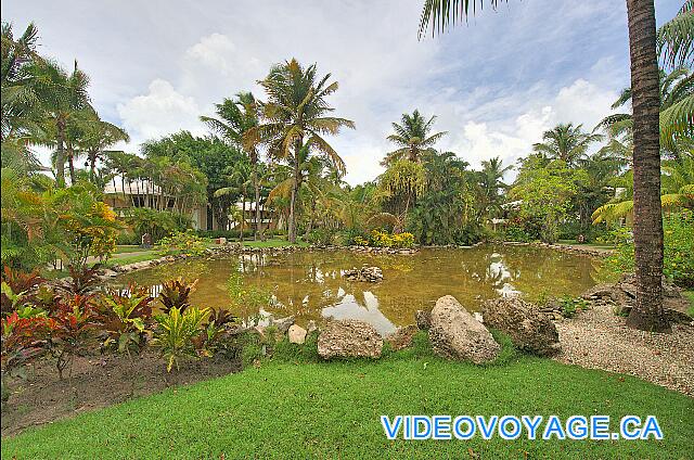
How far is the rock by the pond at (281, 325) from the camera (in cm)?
491.8
